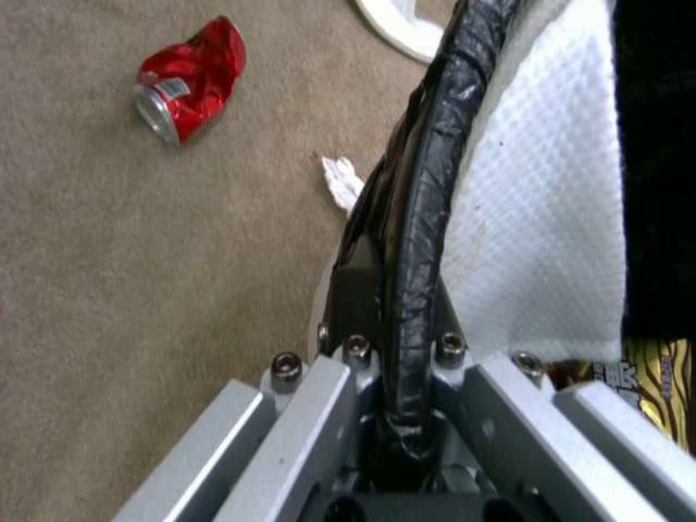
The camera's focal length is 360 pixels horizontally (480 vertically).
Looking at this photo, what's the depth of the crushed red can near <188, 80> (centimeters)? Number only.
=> 36.0
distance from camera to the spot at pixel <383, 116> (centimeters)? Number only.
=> 59.4
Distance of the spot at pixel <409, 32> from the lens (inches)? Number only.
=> 26.5
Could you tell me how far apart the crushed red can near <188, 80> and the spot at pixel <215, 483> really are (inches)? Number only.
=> 14.4
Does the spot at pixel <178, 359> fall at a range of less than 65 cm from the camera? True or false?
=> True.
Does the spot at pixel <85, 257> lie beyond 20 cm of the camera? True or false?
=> True.
